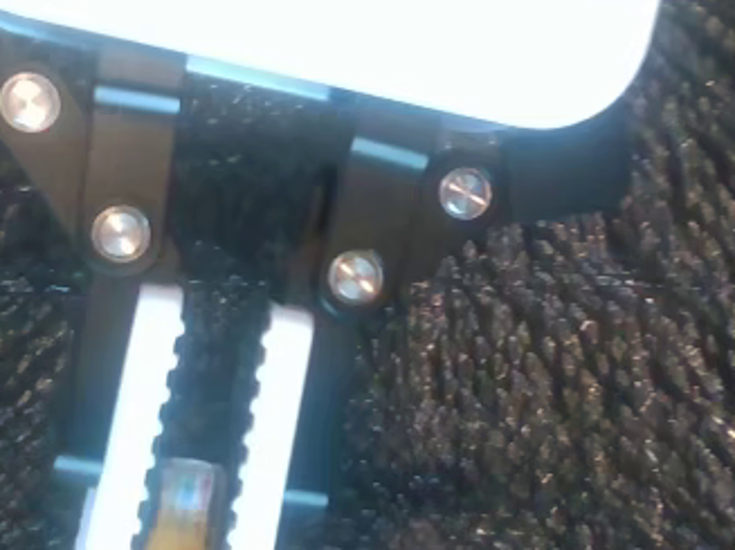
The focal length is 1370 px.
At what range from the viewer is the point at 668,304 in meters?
0.505

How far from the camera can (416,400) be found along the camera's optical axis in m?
0.488

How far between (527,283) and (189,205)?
4.98 inches

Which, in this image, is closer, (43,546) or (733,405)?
(43,546)

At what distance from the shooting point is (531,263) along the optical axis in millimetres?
505

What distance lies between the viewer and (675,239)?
1.678ft

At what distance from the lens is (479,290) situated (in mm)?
501

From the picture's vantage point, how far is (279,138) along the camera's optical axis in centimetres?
51.0

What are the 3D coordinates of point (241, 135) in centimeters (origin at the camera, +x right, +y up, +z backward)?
(-4.6, 5.1, -50.9)

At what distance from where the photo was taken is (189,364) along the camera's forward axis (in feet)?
1.590

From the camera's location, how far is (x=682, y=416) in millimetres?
494

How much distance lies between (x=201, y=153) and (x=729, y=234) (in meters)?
0.198

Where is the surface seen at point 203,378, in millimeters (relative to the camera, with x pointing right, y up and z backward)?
(-58, -37, -483)

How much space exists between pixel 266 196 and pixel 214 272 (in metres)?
0.034

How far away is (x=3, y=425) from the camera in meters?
0.474

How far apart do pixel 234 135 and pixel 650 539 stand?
21.0 cm

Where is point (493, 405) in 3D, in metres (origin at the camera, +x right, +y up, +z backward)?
(0.045, -0.047, -0.490)

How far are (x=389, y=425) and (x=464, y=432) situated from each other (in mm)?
27

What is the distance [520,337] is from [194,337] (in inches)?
4.64
